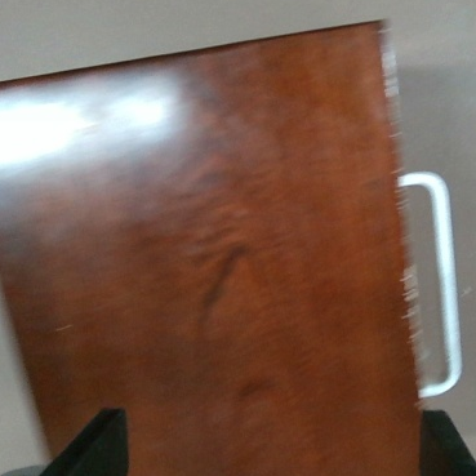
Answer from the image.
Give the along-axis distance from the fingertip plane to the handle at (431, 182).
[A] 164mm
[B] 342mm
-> B
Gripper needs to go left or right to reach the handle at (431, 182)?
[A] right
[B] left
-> A
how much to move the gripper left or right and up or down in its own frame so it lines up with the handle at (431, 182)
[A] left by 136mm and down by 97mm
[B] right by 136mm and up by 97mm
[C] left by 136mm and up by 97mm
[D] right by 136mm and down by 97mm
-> B
